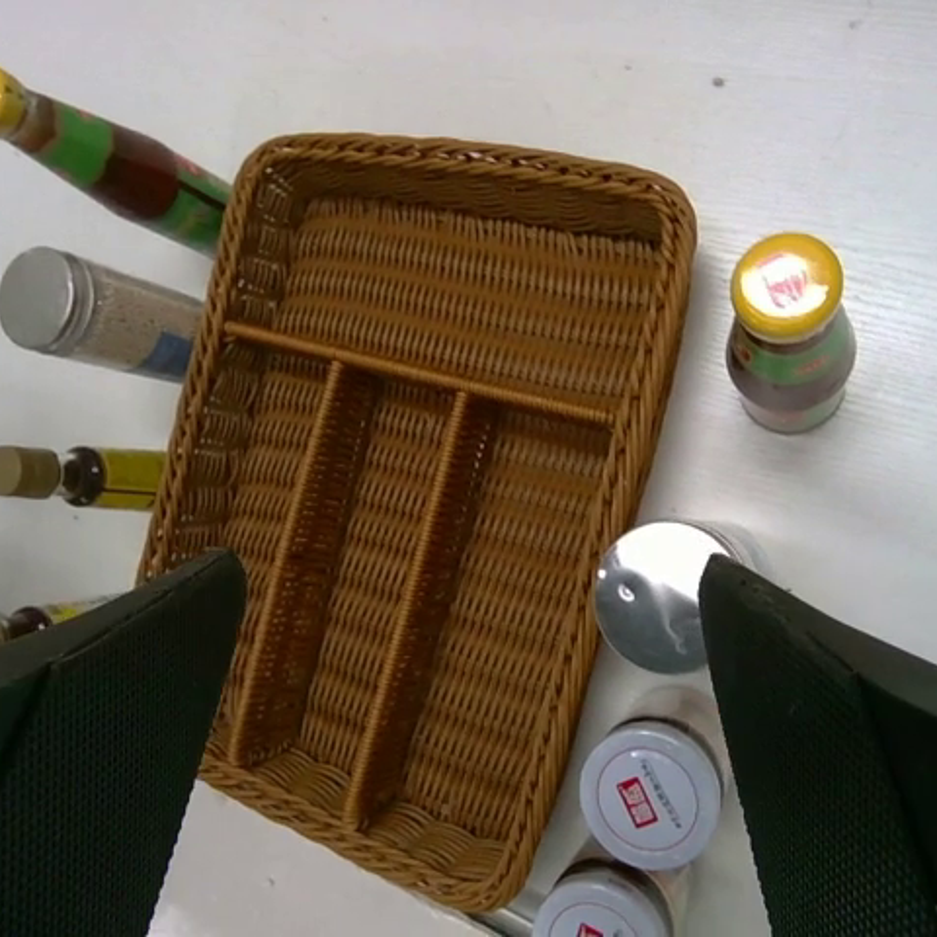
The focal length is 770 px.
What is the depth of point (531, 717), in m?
0.446
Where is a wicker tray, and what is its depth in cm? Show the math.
Pixel: (430, 381)
Endpoints: (315, 838), (486, 145)
Apparent span = √((486 - 315)² + (838 - 145)²) = 714 px
Physical span ≈ 40.1 cm
Depth = focal length · physical span / apparent span = 770 · 40.1 / 714 = 43.2 cm
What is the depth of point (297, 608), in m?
0.476
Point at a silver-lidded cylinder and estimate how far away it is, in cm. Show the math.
Pixel: (65, 307)
Endpoints: (83, 361), (109, 269)
Apparent span = √((109 - 83)² + (361 - 269)²) = 96 px
Physical span ≈ 5.4 cm
Depth = focal length · physical span / apparent span = 770 · 5.4 / 96 = 43.3 cm
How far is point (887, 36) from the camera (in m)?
0.403
